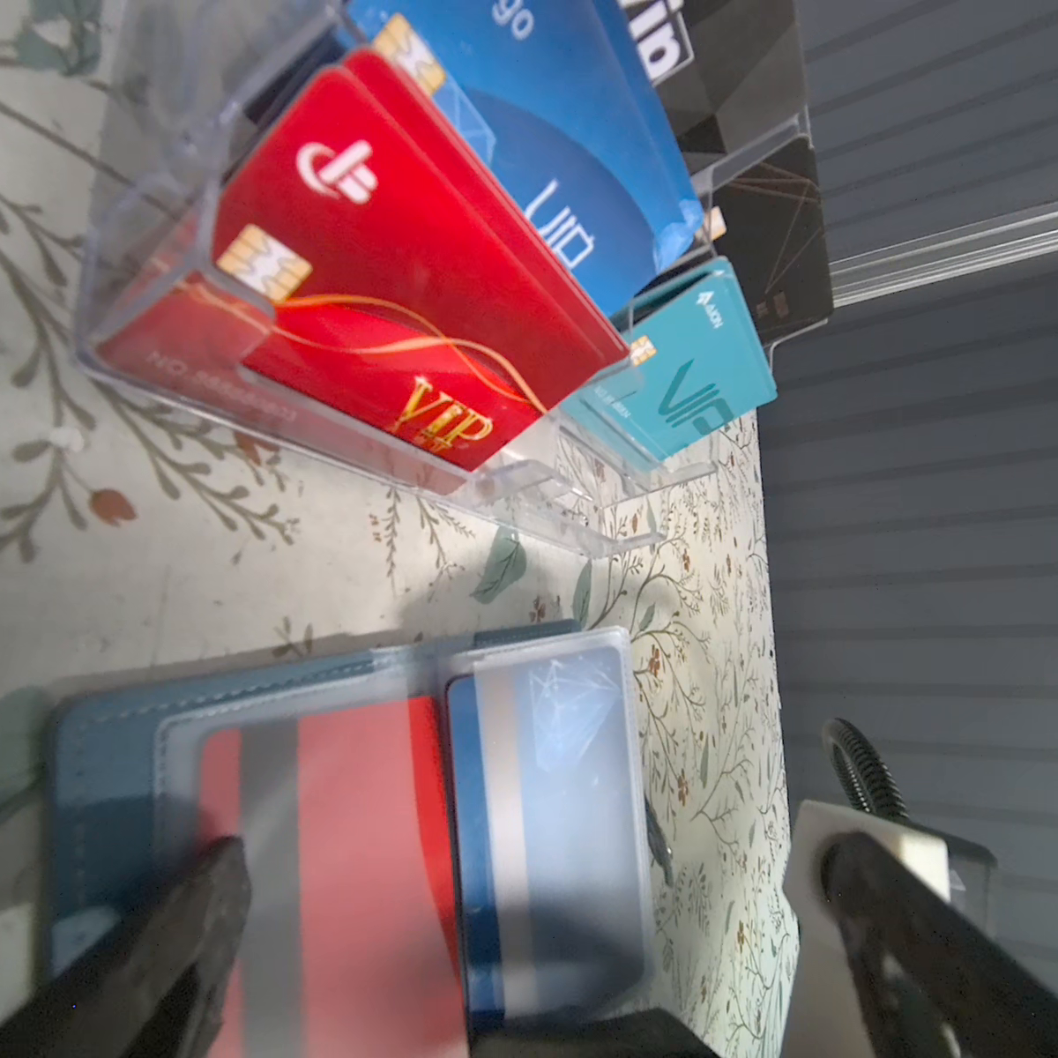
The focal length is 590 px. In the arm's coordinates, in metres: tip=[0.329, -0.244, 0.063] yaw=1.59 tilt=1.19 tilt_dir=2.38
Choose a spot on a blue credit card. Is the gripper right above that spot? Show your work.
Blue credit card: at (532, 75)
Going straight down, the gripper lands at: (336, 843)
Offset right in the image ≈ -0.027 m (as if seen from straight overhead; perspective puts the point's pixel right of the landing spot)
Offset up in the image ≈ 0.113 m
Image right, in the arm's axes = (cos(yaw), sin(yaw)) = (cos(1.59), sin(1.59)) = (-0.019, 1.000)
Image up, in the arm's axes = (-sin(yaw), cos(yaw)) = (-1.000, -0.019)
Move = offset right · image right + offset up · image up = -0.027 · (-0.019, 1.000) + 0.113 · (-1.000, -0.019) = (-0.112, -0.029) m
New position = tip + move = (0.329, -0.244) + (-0.112, -0.029) = (0.217, -0.273) m
Length of the move = √((-0.112)² + (-0.029)²) = 0.116 m
Lined up (within 0.02 m)? 0.116 ≥ 0.02, so no
